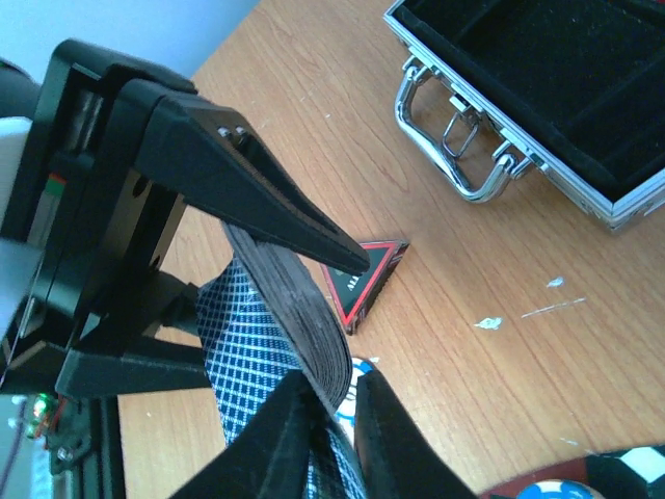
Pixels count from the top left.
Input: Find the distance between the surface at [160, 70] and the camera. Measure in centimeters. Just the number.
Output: 13.1
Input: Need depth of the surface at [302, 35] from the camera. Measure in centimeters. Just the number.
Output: 38.3
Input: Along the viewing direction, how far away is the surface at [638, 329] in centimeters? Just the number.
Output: 17.8
